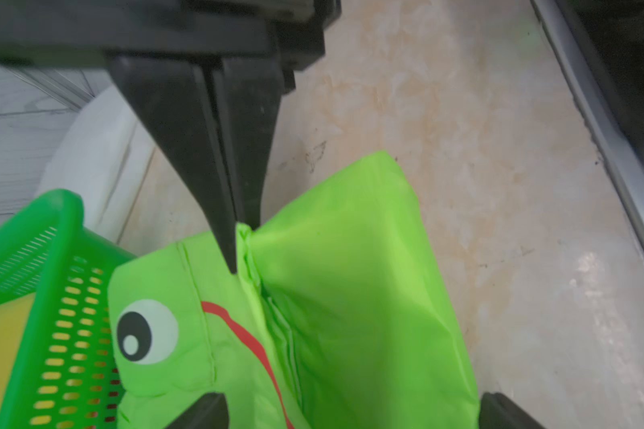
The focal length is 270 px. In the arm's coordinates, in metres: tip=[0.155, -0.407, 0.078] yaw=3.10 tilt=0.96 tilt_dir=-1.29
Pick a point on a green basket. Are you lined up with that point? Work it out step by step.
Green basket: pixel (54, 428)
Going straight down, the gripper lands at: (391, 388)
Error right in the picture ≈ -0.197 m
Error up in the picture ≈ -0.020 m
Picture right, in the arm's axes = (cos(yaw), sin(yaw)) = (cos(3.10), sin(3.10)) = (-0.999, 0.042)
Picture up, in the arm's axes = (-sin(yaw), cos(yaw)) = (-0.042, -0.999)
Move = error right × picture right + error up × picture up = -0.197 × (-0.999, 0.042) + (-0.020) × (-0.042, -0.999) = (0.198, 0.012) m
Goal = tip + move = (0.155, -0.407) + (0.198, 0.012) = (0.353, -0.395) m
Length of the move = √(0.198² + 0.012²) = 0.198 m
Lined up (within 0.02 m)? 0.198 ≥ 0.02, so no
